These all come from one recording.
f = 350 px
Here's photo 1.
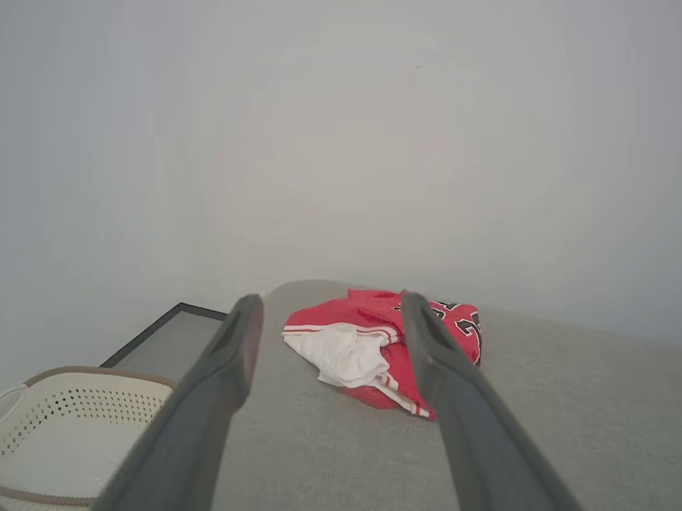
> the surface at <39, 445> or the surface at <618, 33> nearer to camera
the surface at <618, 33>
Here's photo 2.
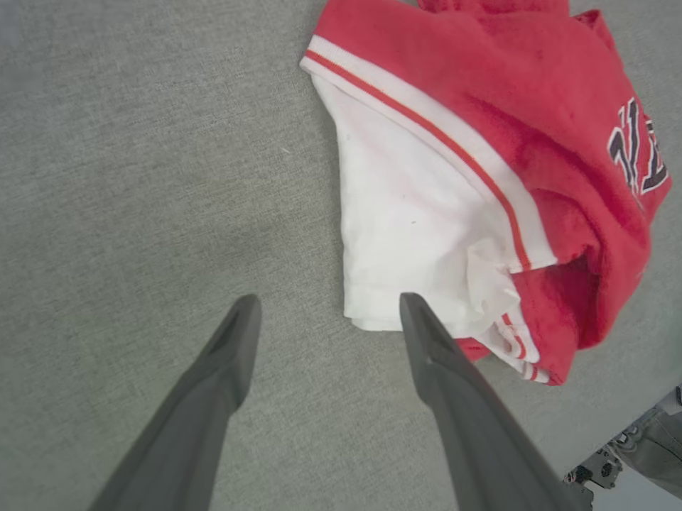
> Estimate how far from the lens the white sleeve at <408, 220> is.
around 19.3 centimeters
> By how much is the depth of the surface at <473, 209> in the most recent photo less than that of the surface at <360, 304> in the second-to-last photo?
24.8 centimeters
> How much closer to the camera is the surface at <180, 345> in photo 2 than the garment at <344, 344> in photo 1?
22.4 centimeters
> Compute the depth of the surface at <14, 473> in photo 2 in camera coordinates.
around 15.4 centimeters
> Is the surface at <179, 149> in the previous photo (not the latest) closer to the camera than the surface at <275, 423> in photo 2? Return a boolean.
false
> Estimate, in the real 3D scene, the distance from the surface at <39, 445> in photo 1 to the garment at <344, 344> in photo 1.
around 67.4 centimeters
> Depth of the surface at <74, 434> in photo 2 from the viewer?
around 16.0 centimeters
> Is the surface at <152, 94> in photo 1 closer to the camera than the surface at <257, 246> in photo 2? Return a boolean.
false
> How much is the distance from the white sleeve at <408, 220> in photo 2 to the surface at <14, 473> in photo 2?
around 22.8 centimeters
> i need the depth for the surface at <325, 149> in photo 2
around 19.1 centimeters
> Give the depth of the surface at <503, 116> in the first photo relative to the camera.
around 62.4 centimeters
